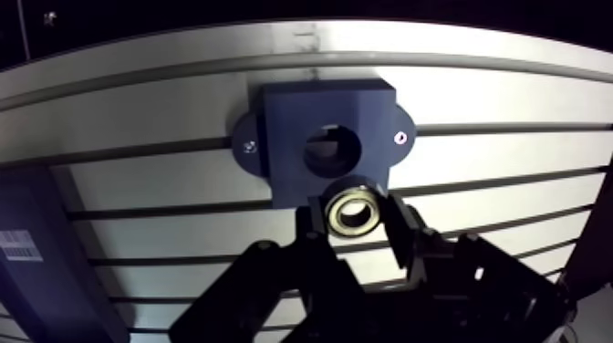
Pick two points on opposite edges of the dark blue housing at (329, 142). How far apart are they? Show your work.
True size ≈ 11.7 cm
Edges: (233, 148), (415, 137)
Size in pixels = √((415 - 233)² + (148 - 137)²) = 182 px
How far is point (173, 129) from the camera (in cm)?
21.3
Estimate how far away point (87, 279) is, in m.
0.251
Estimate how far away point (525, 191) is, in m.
0.268
